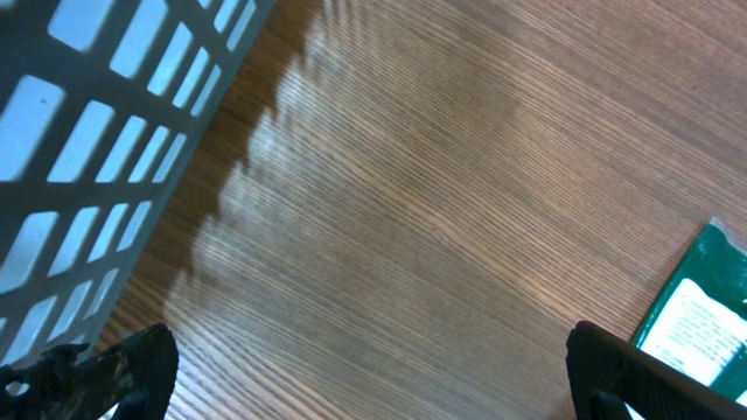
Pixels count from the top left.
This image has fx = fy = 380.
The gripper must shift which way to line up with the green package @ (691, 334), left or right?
Right
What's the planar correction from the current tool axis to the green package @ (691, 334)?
20.0 centimeters right, then 10.1 centimeters down
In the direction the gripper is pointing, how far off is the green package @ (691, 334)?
10.8 centimeters
